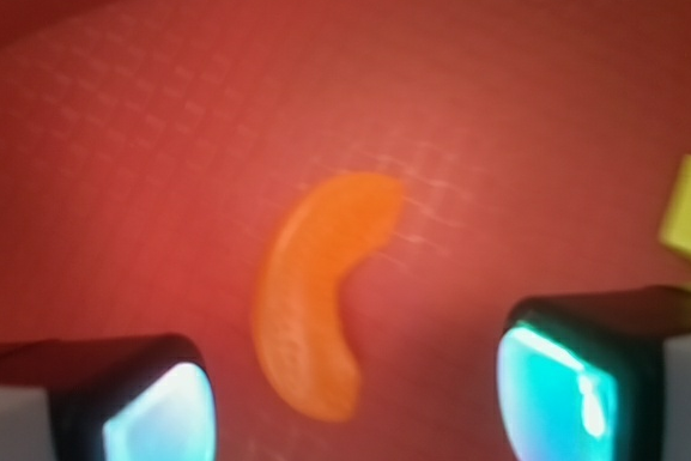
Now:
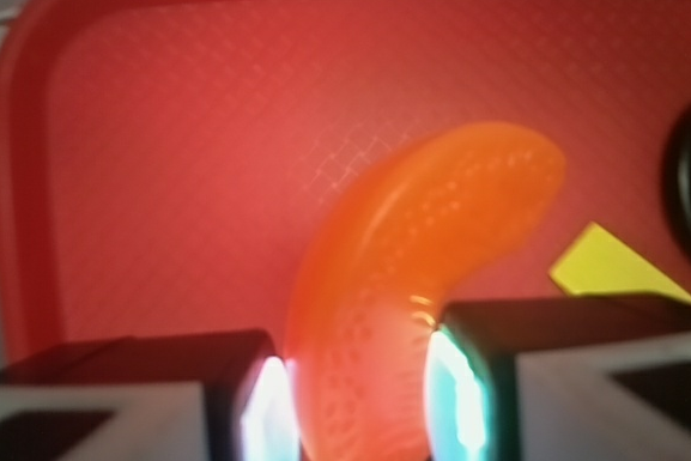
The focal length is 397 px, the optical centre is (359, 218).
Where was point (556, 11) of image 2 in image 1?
out of view
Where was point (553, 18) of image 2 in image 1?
out of view
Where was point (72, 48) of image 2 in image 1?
out of view
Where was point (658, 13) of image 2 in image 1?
out of view
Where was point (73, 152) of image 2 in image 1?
out of view
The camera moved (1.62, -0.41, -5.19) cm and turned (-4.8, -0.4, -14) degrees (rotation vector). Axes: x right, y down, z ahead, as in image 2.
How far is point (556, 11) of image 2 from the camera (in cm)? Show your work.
Match in image 1: out of view, so can't triangulate
Depth by eye ~ 16.4 cm
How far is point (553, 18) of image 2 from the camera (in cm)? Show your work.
Match in image 1: out of view, so can't triangulate
Depth by eye ~ 16.4 cm
